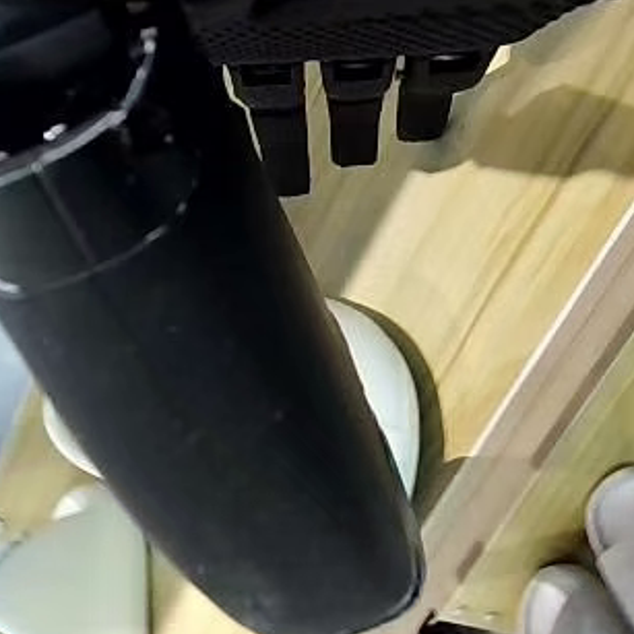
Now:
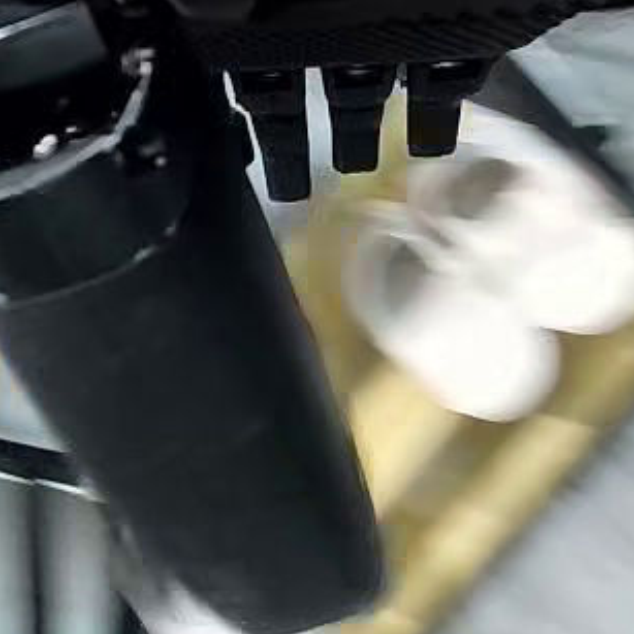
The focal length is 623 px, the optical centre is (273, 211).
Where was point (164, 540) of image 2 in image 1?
on the gripper
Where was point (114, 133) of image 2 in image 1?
moved
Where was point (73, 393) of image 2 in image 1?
on the gripper
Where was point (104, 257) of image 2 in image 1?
on the gripper
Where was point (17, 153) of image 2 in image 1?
on the gripper
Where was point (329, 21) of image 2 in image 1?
on the gripper
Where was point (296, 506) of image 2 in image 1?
on the gripper
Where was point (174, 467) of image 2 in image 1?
on the gripper
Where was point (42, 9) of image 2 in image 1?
on the gripper
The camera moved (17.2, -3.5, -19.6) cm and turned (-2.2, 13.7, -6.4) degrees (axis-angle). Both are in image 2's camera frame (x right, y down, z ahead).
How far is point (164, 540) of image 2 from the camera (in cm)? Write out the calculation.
In image 1: it moves with the camera, so can't triangulate
Estimated depth ≈ 7.5 cm
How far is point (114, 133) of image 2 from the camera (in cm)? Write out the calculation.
In image 1: it moved, so can't triangulate
Estimated depth ≈ 5.5 cm
